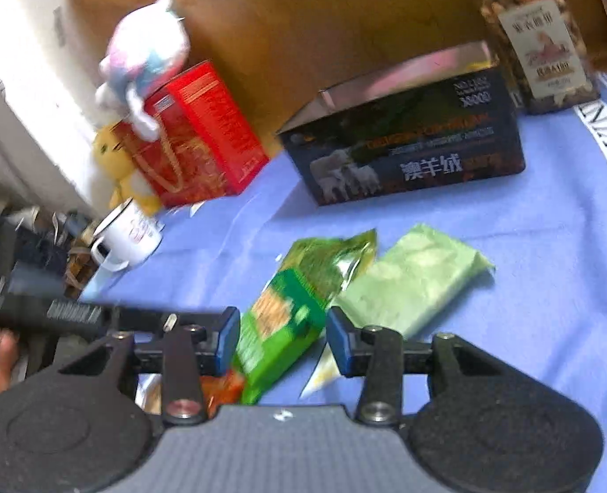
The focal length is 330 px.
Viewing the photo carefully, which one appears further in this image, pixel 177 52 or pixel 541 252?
pixel 177 52

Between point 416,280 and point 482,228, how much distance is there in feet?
0.210

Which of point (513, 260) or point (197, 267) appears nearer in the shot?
point (513, 260)

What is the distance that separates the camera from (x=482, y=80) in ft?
0.565

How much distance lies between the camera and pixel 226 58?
1.446ft

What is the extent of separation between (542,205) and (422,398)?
139 mm

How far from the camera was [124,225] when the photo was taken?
44.4 centimetres

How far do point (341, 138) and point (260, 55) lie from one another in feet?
0.883

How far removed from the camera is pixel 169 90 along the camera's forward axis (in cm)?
37.6

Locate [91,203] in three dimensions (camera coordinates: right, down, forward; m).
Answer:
(-0.535, -0.105, 0.704)

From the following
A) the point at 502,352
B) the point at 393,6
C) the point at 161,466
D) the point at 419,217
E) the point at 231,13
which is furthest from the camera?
the point at 231,13

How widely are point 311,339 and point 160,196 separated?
0.490 meters

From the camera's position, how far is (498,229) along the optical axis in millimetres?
178

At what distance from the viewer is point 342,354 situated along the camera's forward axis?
101 millimetres

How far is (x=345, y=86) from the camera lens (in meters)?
0.345

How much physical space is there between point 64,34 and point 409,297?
83.5 centimetres

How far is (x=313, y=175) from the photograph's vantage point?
0.971 ft

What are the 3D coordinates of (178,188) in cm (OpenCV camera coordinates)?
(-21.0, -9.7, 52.3)

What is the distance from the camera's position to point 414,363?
88 millimetres

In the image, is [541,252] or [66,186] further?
[66,186]

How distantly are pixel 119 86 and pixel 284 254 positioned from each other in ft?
1.112

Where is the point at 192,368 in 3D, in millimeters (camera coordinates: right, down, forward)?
(-26, 29, 71)

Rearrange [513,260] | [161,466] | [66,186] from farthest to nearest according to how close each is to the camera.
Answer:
[66,186] > [513,260] > [161,466]
